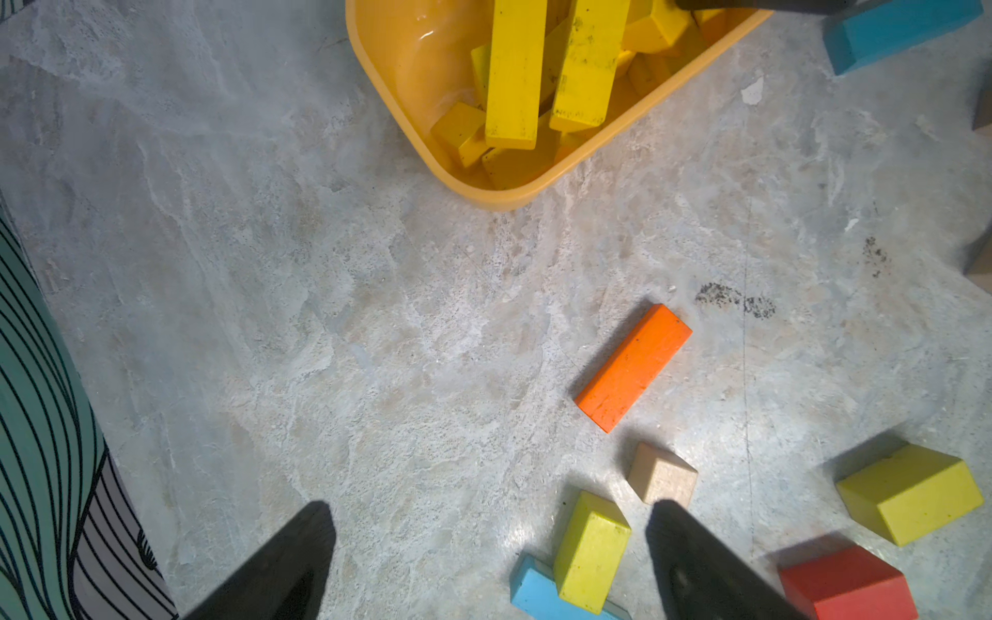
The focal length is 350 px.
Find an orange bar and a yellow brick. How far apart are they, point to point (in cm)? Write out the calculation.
Orange bar: pixel (659, 334), depth ≈ 23.7 cm
Yellow brick: pixel (508, 48), depth ≈ 19.3 cm
Difference in the image plane ≈ 18.4 cm
Depth difference = 23.7 - 19.3 = 4.4 cm
Distance = √(difference in the image plane² + depth difference²) = √(18.4² + 4.4²) = 18.9 cm
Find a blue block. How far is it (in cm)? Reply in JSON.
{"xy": [894, 27], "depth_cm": 23.0}
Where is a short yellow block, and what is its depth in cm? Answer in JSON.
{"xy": [597, 535], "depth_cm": 22.4}
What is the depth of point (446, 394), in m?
0.257
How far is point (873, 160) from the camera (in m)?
0.244
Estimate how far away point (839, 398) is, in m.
0.246
